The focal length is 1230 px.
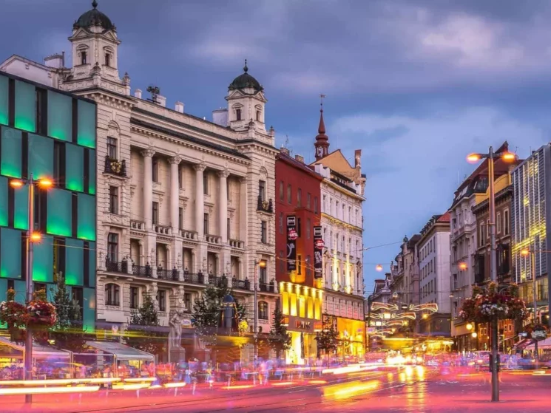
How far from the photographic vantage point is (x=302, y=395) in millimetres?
45853

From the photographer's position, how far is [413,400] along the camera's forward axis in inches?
1549

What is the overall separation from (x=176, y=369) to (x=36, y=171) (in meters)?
16.1

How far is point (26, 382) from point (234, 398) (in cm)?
789

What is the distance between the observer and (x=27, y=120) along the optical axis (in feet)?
256

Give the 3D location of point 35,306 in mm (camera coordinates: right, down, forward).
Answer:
(-8006, 3361, 40999)

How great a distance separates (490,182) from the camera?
41341 mm

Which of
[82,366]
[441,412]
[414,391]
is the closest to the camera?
[441,412]

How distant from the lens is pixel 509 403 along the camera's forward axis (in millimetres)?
36714

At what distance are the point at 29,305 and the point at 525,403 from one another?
16.5m

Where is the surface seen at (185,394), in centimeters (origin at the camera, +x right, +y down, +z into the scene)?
(-358, 749, 4875)

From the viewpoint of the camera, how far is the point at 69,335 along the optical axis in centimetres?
7390

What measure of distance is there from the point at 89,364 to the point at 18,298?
6674mm

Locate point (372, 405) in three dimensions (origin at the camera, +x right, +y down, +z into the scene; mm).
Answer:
(2853, 5880, 36212)

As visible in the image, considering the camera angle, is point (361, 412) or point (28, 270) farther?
point (28, 270)

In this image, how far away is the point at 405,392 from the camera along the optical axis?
4664 centimetres

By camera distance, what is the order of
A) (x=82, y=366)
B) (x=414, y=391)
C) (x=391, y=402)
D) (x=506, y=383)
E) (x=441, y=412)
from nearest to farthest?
(x=441, y=412) → (x=391, y=402) → (x=414, y=391) → (x=506, y=383) → (x=82, y=366)

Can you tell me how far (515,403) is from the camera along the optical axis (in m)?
36.6

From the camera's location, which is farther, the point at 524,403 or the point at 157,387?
the point at 157,387

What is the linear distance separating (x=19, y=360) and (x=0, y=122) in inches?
599

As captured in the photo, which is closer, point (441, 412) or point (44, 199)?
point (441, 412)

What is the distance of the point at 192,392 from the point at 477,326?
13.9m

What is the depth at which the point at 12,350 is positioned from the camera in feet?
223
